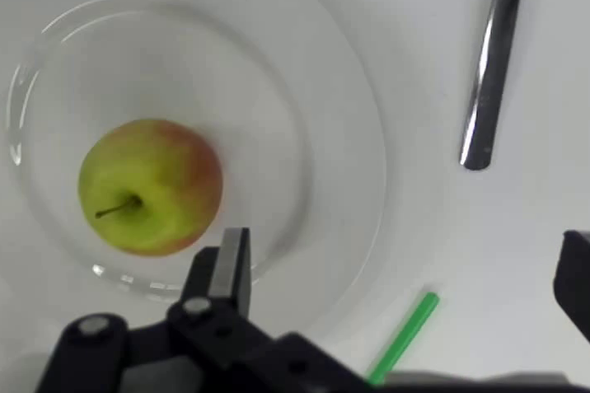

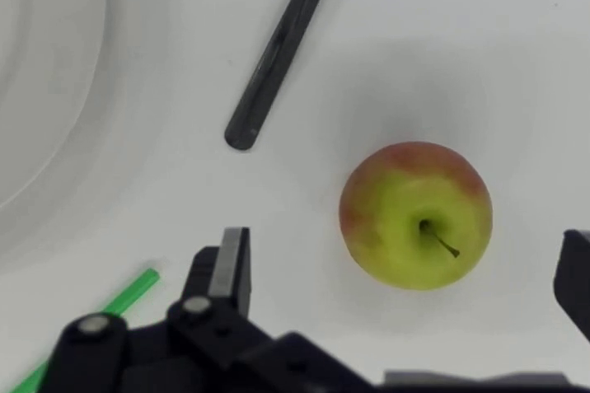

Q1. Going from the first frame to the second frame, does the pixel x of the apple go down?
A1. No.

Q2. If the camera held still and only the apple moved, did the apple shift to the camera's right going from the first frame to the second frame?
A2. Yes.

